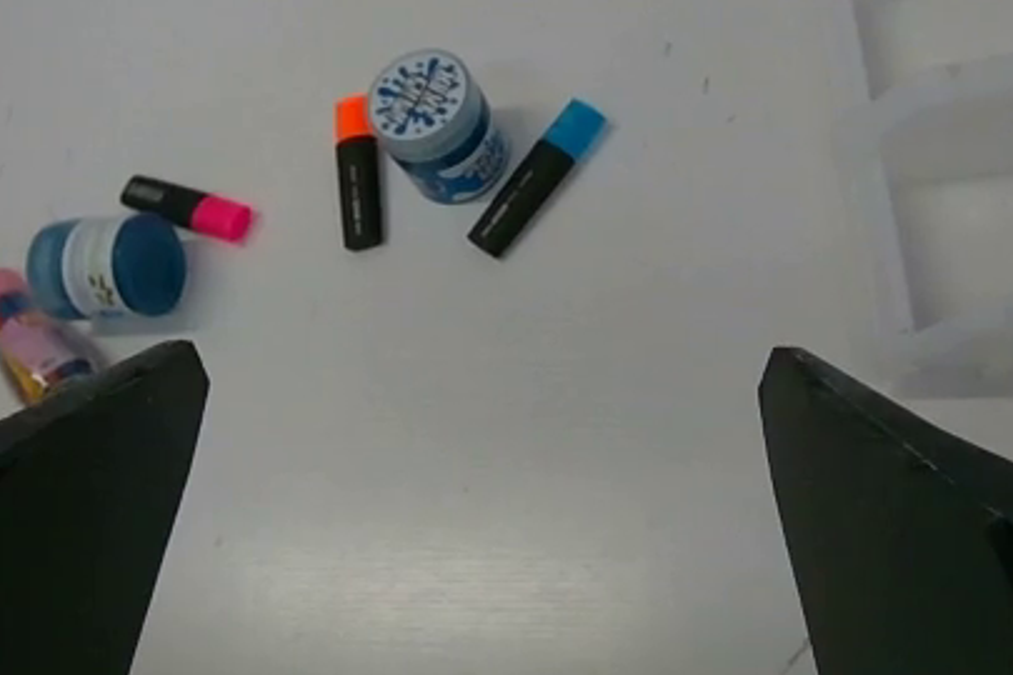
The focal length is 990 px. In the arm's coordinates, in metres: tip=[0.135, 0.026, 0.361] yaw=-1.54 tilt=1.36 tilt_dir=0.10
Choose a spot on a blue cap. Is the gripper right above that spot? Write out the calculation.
Blue cap: at (574, 133)
Spot straight below the gripper: (746, 619)
Offset right in the picture ≈ -0.071 m
Offset up in the picture ≈ 0.265 m
Picture right, in the arm's axes = (cos(yaw), sin(yaw)) = (cos(-1.54), sin(-1.54)) = (0.031, -1.000)
Picture up, in the arm's axes = (-sin(yaw), cos(yaw)) = (1.000, 0.031)
Move = offset right · picture right + offset up · picture up = -0.071 · (0.031, -1.000) + 0.265 · (1.000, 0.031) = (0.263, 0.079) m
New position = tip + move = (0.135, 0.026) + (0.263, 0.079) = (0.398, 0.105) m
Distance to move = √(0.263² + 0.079²) = 0.275 m
Lined up (within 0.02 m)? 0.275 ≥ 0.02, so no
